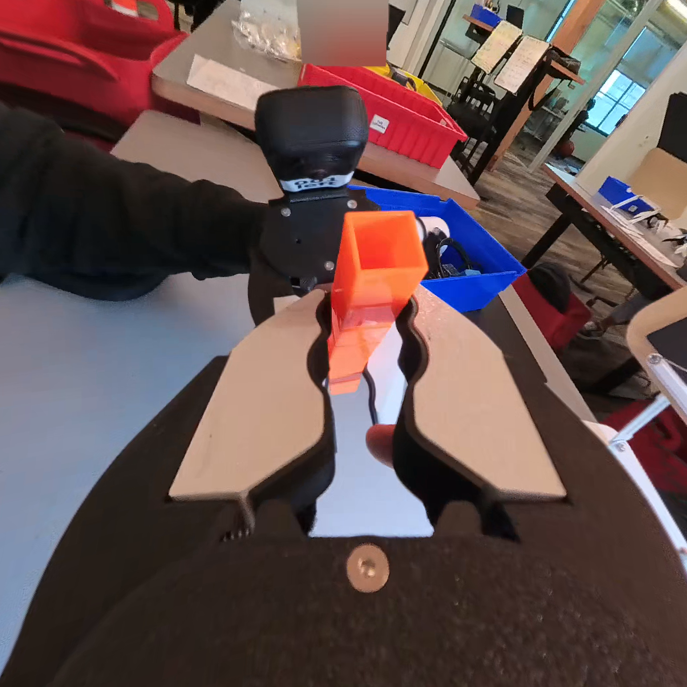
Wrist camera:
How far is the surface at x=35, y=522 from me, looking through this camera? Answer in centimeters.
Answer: 25.7cm.
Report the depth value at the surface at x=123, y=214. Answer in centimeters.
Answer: Estimated at 30.2cm.
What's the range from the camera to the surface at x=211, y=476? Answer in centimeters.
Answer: The depth is 7.0cm.
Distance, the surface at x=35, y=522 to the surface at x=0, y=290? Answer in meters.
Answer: Around 0.218m.
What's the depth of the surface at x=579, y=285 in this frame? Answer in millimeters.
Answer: Maybe 2891mm.
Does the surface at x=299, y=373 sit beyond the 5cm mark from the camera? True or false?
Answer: true
